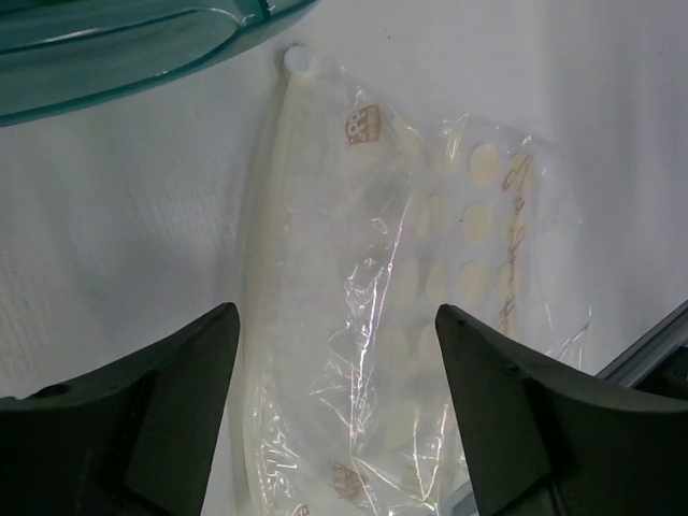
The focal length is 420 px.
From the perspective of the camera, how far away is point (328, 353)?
0.770ft

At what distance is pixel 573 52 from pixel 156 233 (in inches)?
13.67

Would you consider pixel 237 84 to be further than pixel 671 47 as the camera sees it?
No

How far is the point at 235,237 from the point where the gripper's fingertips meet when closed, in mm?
78

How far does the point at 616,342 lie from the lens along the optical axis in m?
0.428

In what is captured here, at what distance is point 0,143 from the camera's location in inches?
5.87

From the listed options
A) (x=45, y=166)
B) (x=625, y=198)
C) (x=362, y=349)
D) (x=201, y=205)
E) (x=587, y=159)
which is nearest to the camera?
(x=45, y=166)

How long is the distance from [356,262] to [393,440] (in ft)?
0.395

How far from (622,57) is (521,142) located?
0.171 m

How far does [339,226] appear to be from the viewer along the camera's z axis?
230mm

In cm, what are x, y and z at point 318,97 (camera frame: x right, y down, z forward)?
(-1.4, -8.5, 21.6)

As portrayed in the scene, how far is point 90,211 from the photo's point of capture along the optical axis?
16.6 centimetres

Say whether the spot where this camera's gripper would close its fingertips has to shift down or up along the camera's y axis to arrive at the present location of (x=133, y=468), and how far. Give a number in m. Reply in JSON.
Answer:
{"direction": "down", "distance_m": 0.018}

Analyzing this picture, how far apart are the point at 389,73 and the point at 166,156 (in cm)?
13.4

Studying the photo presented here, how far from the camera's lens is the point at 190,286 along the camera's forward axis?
190mm

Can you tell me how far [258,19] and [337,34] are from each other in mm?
121

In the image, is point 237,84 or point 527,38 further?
point 527,38

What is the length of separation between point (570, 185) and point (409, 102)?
0.187 metres

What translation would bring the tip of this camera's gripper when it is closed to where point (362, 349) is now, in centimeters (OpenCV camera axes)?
(1.2, 3.3, 9.8)

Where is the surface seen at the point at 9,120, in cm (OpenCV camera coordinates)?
(-8.1, -3.4, 9.9)

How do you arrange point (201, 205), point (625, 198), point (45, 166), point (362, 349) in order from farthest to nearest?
point (625, 198), point (362, 349), point (201, 205), point (45, 166)

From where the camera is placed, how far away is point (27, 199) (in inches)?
6.09

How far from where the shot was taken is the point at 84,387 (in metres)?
0.076

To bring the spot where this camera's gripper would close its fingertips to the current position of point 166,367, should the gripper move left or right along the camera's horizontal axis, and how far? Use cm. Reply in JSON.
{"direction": "left", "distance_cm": 3.7}

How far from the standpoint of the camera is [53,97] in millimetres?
100

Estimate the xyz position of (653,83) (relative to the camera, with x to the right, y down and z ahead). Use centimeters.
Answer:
(30.9, -18.0, 41.7)

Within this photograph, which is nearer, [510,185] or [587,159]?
[510,185]
